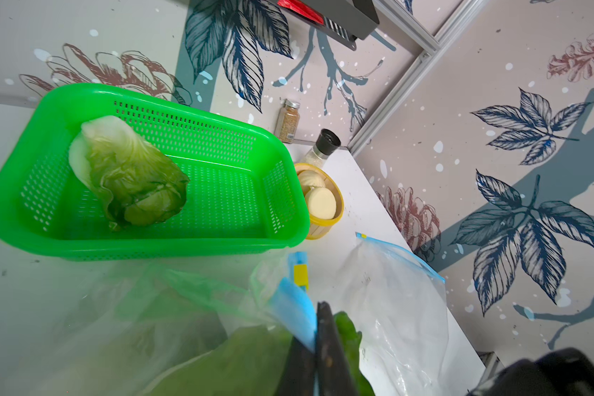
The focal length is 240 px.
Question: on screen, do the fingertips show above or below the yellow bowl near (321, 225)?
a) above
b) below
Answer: b

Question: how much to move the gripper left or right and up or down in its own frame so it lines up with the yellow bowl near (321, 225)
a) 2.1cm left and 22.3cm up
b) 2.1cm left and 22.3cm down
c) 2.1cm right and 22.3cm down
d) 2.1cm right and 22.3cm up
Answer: c

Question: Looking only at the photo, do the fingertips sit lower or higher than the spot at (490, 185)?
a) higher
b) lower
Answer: b

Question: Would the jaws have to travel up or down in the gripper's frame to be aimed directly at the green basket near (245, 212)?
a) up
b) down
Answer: b

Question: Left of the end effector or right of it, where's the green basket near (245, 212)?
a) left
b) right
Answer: a

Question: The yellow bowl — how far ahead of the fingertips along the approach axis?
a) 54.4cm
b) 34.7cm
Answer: b

